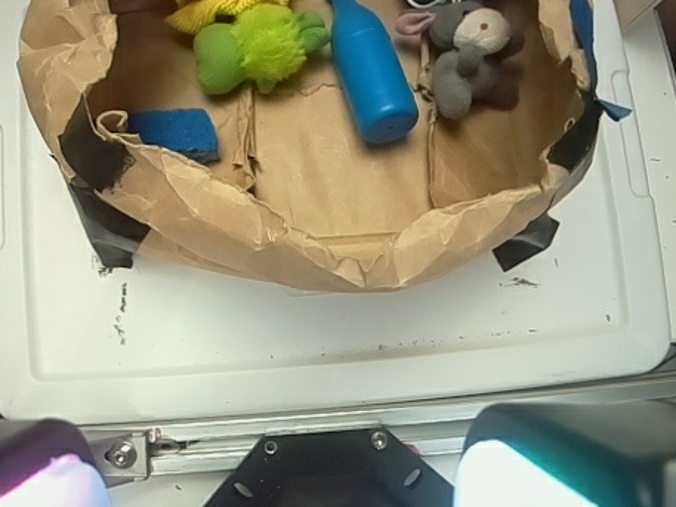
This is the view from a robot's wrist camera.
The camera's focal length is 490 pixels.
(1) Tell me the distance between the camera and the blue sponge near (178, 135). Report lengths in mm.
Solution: about 263 mm
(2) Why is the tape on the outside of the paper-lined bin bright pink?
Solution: It isn't pink; it's black.
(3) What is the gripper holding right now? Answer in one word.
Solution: Nothing
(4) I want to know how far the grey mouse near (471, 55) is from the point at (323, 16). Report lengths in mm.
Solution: about 97 mm
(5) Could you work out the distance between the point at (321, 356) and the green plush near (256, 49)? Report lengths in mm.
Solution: about 174 mm
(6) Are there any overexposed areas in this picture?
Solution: Yes, near the bottom corners.
